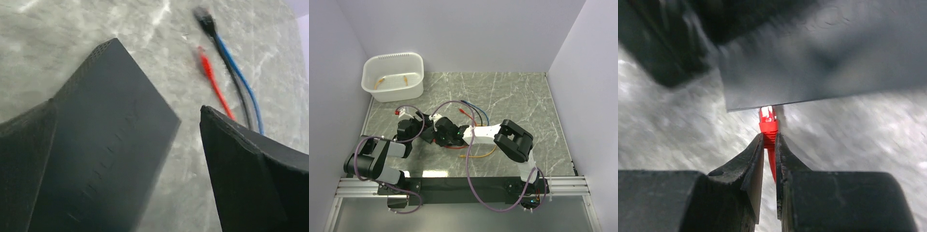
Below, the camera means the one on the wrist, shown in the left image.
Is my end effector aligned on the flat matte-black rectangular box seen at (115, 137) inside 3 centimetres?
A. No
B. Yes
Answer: A
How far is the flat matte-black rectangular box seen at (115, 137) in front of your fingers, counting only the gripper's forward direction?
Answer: 0.009 metres
